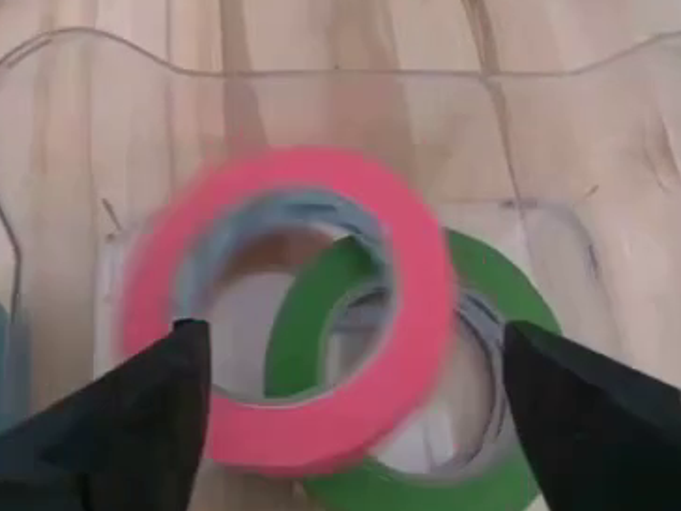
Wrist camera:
> Not the pixel distance, the real one: how far is point (296, 495) from point (629, 66)?
The distance is about 28.2 centimeters.
> How far away does point (461, 423) sit from the point where this was shot?
25.0 centimeters, roughly.
> Is point (622, 206) or is point (296, 495) the farther one from the camera?
Point (622, 206) is more distant.
> Tell me how far into the scene point (629, 66) sits, measured from the camera.
That's 33.6 centimeters.
> From the camera, how far is point (592, 291)?
About 28.4 centimeters from the camera.
> Tell me: point (474, 382) or point (199, 90), which is nearer the camera?
It looks like point (474, 382) is nearer.
